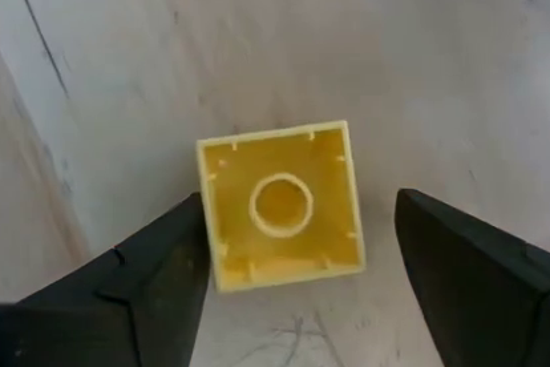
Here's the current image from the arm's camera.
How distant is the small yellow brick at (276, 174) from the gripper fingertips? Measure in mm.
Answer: 20 mm
